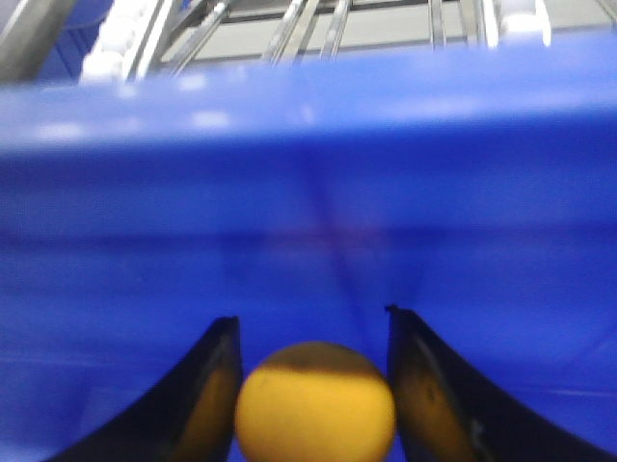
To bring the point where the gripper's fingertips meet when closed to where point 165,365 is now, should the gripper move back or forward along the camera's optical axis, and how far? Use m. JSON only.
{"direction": "forward", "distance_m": 0.067}

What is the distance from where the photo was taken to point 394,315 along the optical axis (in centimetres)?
10.7

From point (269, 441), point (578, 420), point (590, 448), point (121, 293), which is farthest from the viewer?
point (578, 420)

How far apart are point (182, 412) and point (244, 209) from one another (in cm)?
3.6

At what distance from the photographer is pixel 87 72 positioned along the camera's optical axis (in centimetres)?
34.9

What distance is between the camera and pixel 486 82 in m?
0.069

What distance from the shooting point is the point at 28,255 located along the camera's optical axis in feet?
0.363

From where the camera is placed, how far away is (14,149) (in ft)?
0.255

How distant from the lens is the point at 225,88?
7.5 cm

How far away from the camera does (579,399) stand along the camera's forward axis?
17.2 cm

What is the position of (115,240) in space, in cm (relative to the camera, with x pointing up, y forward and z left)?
(-0.4, 10.1, 4.2)

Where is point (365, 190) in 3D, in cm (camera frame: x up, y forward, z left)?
(0.5, 8.0, -0.9)

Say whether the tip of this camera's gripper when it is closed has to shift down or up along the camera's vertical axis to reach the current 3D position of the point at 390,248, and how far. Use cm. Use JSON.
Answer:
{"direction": "up", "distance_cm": 2.6}

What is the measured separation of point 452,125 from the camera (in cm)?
6.8

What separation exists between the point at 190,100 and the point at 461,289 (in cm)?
7.3

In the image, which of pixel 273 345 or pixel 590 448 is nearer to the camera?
pixel 590 448

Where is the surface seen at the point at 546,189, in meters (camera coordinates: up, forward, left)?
(0.005, 0.077, -0.038)

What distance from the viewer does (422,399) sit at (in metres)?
0.076

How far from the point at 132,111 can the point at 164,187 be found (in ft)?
0.046

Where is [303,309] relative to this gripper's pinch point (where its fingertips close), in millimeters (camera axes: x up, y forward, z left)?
(8, 9, 3)

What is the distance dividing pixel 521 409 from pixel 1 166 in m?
0.093

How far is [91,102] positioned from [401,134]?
1.99 inches

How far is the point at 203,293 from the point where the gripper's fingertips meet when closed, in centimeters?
3.2

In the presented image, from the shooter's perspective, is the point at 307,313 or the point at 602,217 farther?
the point at 307,313

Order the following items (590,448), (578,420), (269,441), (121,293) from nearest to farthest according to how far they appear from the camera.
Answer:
(590,448)
(269,441)
(121,293)
(578,420)

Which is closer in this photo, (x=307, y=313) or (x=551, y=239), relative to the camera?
(x=551, y=239)

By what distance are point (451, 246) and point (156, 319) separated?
9.1 centimetres
